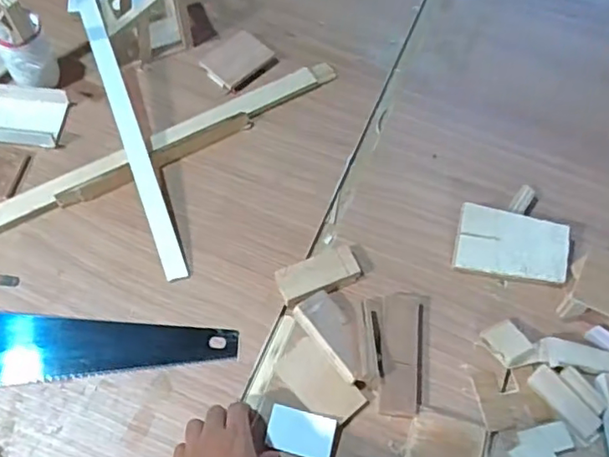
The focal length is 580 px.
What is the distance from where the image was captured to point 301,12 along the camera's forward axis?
921 millimetres

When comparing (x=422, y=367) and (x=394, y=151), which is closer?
(x=422, y=367)

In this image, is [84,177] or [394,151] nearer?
[84,177]

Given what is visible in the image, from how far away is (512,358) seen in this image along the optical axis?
64.4 cm

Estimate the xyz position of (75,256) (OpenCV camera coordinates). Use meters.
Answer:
(-0.274, 0.034, 0.682)

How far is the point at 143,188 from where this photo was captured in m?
0.705

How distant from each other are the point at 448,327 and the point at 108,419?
39.2 cm

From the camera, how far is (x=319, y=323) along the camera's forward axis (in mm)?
643

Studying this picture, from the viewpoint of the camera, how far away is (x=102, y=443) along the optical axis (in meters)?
0.591

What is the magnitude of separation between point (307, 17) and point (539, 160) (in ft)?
1.348

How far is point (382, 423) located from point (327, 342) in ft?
0.333

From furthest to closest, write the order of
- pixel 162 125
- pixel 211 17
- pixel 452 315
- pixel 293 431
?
pixel 211 17, pixel 162 125, pixel 452 315, pixel 293 431

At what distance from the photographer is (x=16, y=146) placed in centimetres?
73.7

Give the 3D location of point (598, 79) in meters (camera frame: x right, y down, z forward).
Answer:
(0.440, -0.224, 0.897)

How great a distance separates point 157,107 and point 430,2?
0.472 m

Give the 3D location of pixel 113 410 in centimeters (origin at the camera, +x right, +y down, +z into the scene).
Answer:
(-20.3, 19.4, 60.7)

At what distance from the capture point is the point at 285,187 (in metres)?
0.761

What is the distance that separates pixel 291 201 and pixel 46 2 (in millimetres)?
467

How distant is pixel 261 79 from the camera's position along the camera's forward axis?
821 mm

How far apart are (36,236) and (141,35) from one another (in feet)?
1.036

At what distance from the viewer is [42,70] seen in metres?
0.749

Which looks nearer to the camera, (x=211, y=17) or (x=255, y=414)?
(x=255, y=414)

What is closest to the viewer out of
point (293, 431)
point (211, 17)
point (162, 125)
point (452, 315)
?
point (293, 431)
